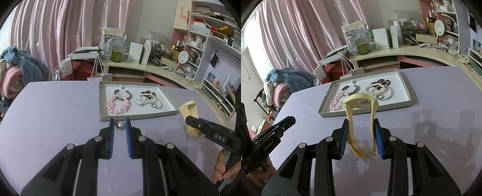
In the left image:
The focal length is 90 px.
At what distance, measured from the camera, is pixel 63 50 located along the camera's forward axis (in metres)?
0.77

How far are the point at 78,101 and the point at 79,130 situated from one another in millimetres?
117

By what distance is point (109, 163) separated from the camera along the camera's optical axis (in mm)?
171

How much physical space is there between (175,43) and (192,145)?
4.417ft

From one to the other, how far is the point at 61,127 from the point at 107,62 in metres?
0.59

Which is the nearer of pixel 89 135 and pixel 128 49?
pixel 89 135

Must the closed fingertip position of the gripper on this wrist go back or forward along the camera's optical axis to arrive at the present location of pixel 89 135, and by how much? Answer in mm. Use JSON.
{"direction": "forward", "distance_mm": 89}

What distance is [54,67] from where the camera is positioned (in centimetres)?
84.3

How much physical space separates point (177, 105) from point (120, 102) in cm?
27.1

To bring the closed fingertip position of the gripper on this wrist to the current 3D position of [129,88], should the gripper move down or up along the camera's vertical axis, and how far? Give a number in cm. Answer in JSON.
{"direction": "up", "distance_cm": 7.7}

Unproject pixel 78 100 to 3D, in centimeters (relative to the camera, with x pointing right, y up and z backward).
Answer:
(-15.3, -0.6, -31.3)

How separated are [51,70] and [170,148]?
1226 mm

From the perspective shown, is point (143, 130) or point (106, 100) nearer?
point (143, 130)

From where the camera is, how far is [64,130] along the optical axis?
8.32 inches

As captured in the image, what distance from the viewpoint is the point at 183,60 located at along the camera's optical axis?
31.74 inches

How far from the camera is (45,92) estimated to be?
0.31 meters

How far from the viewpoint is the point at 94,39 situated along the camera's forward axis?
82.1 centimetres

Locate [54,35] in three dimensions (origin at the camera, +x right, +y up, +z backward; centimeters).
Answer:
(-69.2, 66.2, -61.3)

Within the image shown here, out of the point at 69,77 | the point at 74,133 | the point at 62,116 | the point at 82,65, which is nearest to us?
the point at 74,133

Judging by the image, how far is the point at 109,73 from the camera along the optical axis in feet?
2.29

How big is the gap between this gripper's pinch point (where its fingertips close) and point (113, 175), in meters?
0.13

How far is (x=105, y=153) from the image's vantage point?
0.07 meters

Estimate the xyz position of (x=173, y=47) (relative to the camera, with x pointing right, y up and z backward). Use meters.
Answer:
(0.744, 0.714, -0.986)

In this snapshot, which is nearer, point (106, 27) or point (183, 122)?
point (183, 122)

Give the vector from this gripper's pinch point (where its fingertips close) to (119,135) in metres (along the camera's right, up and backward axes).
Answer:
(-0.002, -0.064, -0.103)

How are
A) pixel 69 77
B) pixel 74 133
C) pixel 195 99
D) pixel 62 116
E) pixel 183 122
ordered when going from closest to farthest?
pixel 74 133
pixel 62 116
pixel 183 122
pixel 195 99
pixel 69 77

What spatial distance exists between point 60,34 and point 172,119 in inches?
44.12
